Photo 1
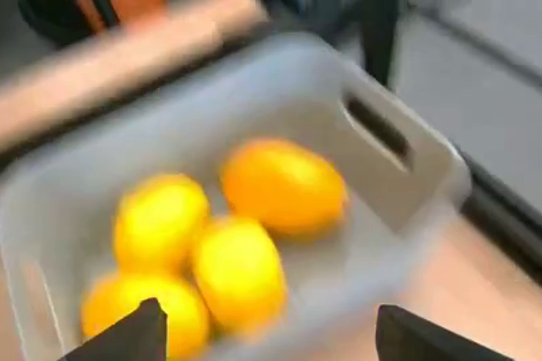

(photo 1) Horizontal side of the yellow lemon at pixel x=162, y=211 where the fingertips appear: right
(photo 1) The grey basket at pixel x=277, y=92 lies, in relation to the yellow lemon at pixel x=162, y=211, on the right side of it in the image.
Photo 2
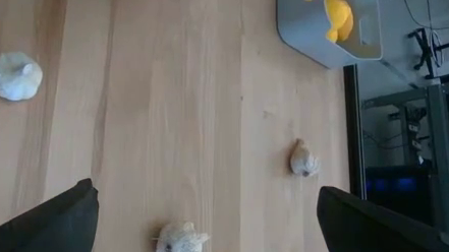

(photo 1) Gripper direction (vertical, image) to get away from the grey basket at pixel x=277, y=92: down.
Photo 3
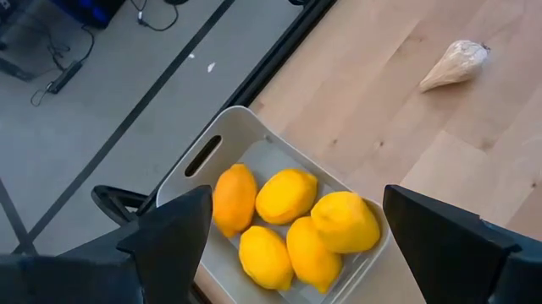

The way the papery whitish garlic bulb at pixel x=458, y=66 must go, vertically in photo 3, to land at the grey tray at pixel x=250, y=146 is down.
